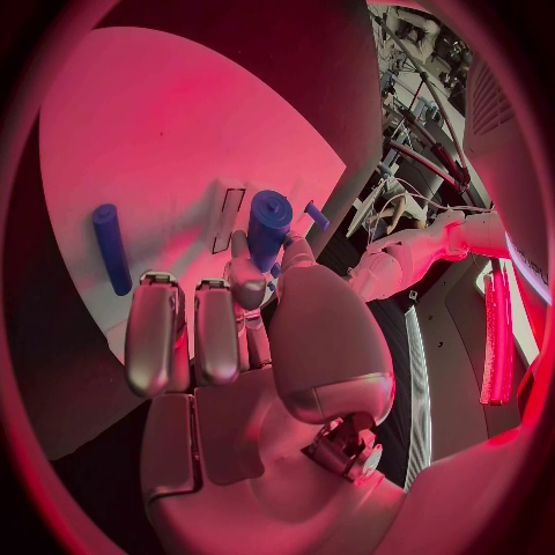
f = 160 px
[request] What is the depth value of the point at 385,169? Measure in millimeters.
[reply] Somewhere near 993 mm.
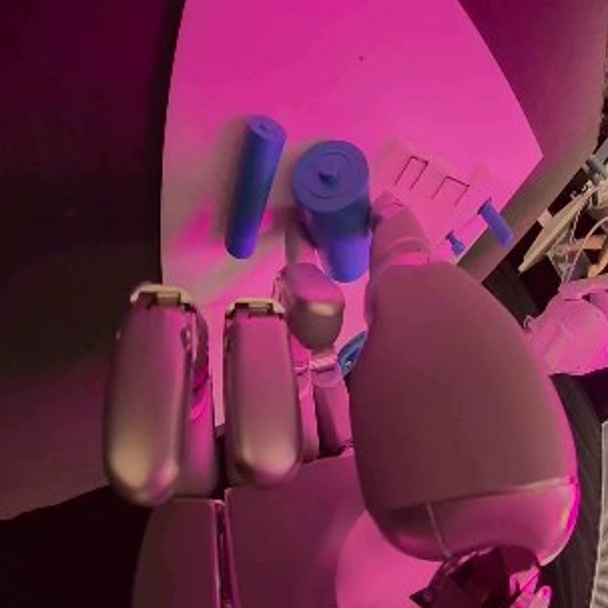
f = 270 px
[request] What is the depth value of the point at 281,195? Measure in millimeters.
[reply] Somewhere near 127 mm.
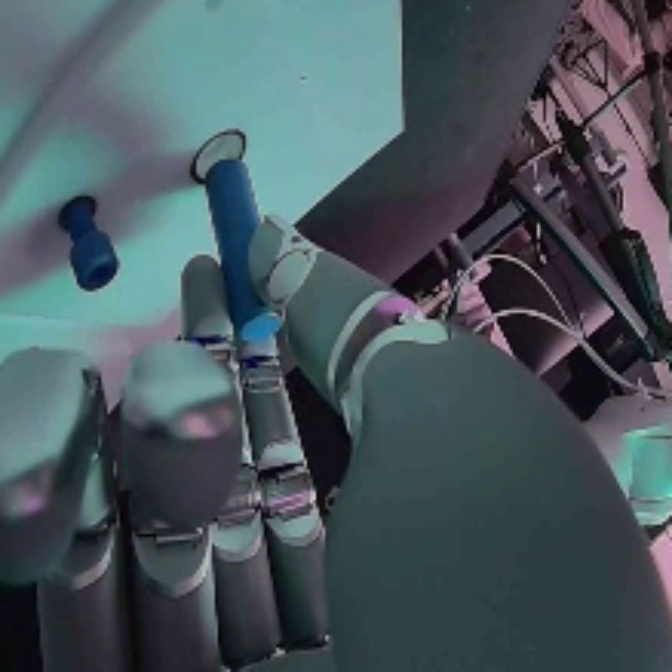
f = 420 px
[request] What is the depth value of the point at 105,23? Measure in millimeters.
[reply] Somewhere near 78 mm.
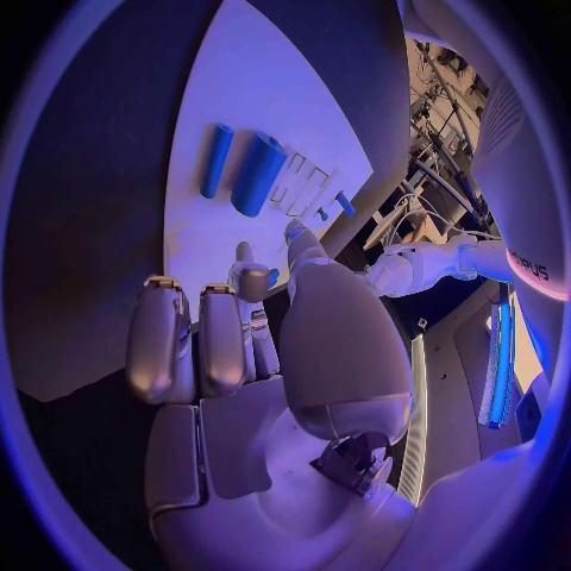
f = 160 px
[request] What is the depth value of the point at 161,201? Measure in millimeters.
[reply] Somewhere near 108 mm.
